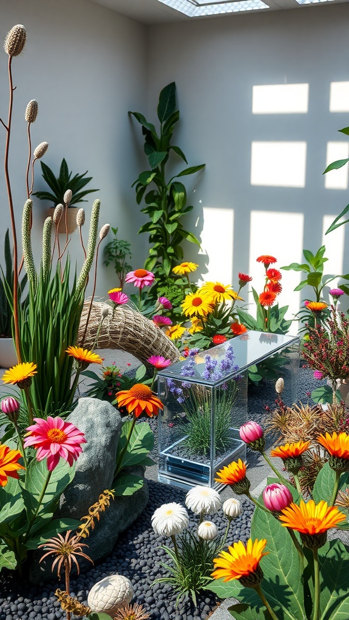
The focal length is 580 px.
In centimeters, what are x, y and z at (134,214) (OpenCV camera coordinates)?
(-39, -94, 565)

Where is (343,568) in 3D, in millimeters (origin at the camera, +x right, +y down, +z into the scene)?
(379, 581, 1303)

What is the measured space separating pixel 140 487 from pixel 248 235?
3.44m

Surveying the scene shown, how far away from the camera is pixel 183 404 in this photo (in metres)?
2.55

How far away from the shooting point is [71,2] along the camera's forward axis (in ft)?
14.8

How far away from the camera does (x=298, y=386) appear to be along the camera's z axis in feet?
11.5

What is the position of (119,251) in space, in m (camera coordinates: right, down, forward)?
(-0.50, -0.53, 5.24)

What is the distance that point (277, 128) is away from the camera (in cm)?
489

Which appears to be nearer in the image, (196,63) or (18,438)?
(18,438)

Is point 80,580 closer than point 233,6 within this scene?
Yes

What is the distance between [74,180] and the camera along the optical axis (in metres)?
4.44

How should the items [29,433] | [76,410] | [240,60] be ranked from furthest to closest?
1. [240,60]
2. [76,410]
3. [29,433]

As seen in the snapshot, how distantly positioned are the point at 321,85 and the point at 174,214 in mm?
1662

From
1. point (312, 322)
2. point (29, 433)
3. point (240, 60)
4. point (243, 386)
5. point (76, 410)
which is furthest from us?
point (240, 60)

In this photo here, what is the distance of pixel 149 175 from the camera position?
5238 mm

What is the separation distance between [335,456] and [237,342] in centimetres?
201

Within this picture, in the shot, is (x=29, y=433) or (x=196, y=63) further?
(x=196, y=63)

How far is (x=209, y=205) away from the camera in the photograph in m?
5.38

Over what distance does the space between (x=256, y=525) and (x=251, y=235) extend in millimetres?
3930

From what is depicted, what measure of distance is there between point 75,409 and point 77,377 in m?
0.19

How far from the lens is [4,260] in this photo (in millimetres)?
4223

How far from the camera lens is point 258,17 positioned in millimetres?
4828

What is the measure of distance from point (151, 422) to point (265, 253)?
2.45 meters
